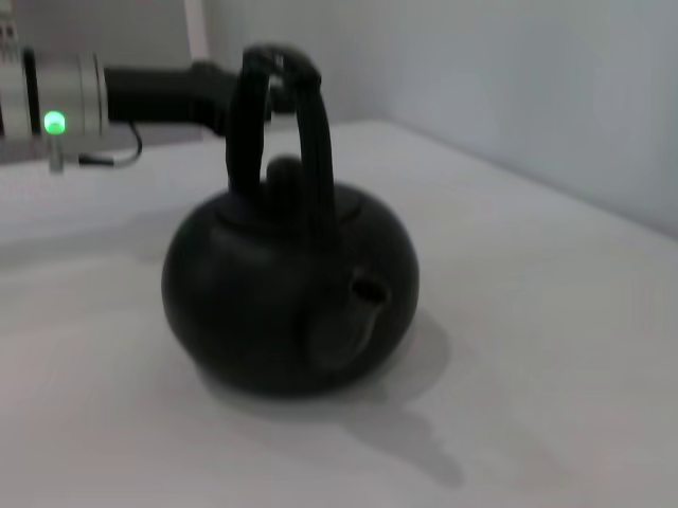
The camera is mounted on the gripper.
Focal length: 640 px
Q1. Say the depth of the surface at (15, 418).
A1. 31.6 cm

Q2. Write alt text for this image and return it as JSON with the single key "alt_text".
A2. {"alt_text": "Slightly blurry view of a round black kettle on a white surface, with a white and black mechanical arm behind its handle and a pale wall in the background."}

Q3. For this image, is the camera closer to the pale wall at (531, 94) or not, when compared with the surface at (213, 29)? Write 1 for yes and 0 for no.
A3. 1

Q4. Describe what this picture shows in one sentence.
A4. A black teapot-like kettle with a tall overhead handle sits on a white surface, with a white and black robotic device bearing a green light reaching in from the left.

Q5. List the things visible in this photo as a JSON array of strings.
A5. ["black kettle with spout, lid and overhead handle", "white and black mechanical arm", "green light", "black cable", "white surface", "pale wall", "shadow of the kettle"]

